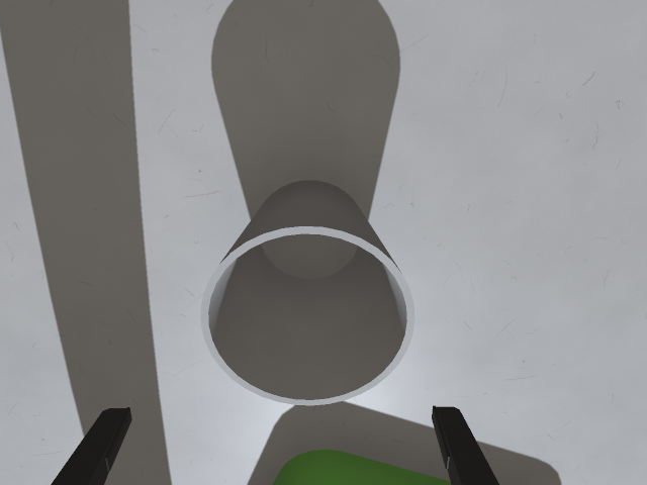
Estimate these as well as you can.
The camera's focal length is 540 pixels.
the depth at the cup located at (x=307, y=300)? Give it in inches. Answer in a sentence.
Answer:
The range from the camera to the cup located at (x=307, y=300) is 11 inches.
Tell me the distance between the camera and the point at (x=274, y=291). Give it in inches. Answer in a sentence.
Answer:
The point at (x=274, y=291) lies at roughly 11 inches from the camera.
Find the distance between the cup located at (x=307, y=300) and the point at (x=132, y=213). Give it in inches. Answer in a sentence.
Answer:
The distance of the cup located at (x=307, y=300) from the point at (x=132, y=213) is about 4 inches.
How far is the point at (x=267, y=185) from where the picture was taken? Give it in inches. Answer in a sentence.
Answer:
The distance from the camera to the point at (x=267, y=185) comes out to 11 inches.
